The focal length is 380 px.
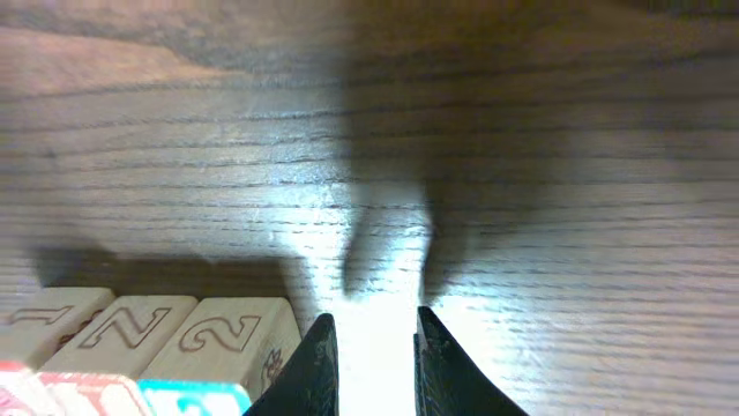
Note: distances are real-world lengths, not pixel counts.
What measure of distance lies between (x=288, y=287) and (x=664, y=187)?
0.09m

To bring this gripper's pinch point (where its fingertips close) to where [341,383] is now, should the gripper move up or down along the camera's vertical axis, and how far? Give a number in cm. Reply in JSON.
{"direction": "down", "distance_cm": 2.1}

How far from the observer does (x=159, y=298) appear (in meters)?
0.11

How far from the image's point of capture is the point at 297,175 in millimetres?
88

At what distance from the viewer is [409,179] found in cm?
8.4

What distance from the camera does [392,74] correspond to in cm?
7.5

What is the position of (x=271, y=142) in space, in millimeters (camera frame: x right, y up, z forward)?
(-22, 15, 86)

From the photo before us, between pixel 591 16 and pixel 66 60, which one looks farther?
pixel 66 60

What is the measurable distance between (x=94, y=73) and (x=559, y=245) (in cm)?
11.4

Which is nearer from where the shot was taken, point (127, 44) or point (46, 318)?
point (127, 44)

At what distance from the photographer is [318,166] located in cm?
8.7

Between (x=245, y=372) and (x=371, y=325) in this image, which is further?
(x=371, y=325)

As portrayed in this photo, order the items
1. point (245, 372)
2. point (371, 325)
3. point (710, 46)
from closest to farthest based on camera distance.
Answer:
point (710, 46) < point (245, 372) < point (371, 325)

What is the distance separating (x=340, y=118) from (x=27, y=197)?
0.10 meters

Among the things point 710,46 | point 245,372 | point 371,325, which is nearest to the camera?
point 710,46

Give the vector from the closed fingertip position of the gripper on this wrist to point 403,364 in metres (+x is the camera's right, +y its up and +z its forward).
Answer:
(0.011, -0.012, 0.015)

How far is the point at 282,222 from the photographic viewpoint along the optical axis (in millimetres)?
95

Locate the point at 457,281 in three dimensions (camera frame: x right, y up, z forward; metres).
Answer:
(0.023, -0.019, 0.094)

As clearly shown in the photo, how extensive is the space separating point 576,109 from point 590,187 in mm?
17

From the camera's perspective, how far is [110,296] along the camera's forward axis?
0.12 meters

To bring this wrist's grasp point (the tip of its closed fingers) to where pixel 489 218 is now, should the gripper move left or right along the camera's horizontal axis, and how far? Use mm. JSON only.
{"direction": "right", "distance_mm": 28}

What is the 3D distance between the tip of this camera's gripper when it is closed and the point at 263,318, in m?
0.03

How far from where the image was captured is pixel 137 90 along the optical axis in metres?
0.09

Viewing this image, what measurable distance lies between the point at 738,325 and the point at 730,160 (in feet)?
0.14

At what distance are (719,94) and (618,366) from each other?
2.74 inches

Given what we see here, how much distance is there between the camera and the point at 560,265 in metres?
0.09

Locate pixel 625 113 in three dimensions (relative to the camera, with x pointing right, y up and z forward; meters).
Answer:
(0.050, 0.018, 0.071)
